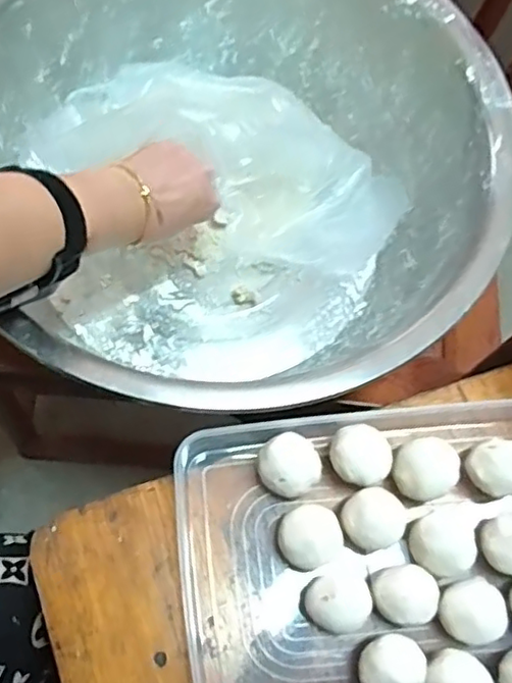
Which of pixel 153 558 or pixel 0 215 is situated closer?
pixel 0 215

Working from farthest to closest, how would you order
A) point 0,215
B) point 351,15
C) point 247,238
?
point 351,15, point 247,238, point 0,215

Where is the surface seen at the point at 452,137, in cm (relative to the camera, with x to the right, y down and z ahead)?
(17.3, -18.0, 66.0)

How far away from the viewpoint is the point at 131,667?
41.3cm

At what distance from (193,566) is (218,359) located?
238mm

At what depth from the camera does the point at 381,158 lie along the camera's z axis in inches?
28.91

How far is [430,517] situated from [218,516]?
0.486ft

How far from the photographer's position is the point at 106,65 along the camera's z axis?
2.373ft

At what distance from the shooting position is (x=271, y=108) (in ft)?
1.947

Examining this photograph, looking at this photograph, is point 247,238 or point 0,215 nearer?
point 0,215

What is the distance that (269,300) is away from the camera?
67.1 cm

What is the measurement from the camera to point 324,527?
17.09 inches

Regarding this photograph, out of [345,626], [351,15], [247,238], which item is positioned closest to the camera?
[345,626]

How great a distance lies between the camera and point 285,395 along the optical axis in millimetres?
478

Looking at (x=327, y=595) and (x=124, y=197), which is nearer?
(x=327, y=595)

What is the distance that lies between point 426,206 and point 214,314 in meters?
0.228

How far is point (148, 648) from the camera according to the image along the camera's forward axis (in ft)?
1.374

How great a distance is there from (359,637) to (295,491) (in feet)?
0.364

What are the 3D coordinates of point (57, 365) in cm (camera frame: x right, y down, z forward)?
(-14.9, 2.1, 45.5)

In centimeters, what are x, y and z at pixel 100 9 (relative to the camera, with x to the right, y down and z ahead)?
(-16.7, -32.9, 69.1)

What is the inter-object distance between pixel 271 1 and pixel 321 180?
236 mm

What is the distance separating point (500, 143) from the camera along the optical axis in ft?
1.979

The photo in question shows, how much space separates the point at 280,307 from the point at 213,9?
323 millimetres
